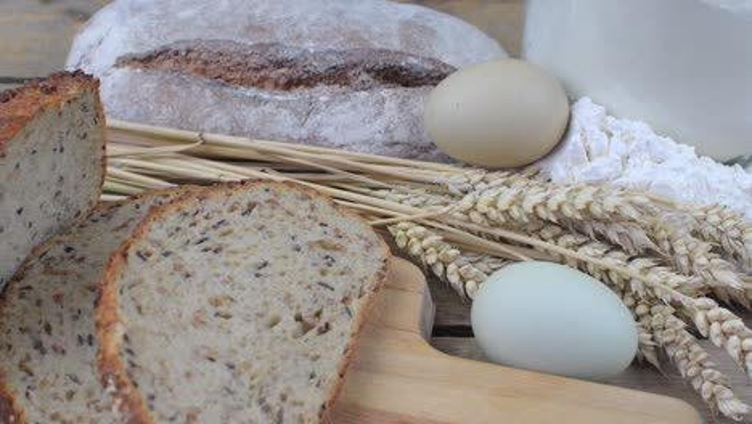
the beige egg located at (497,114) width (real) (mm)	41
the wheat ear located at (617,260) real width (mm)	12
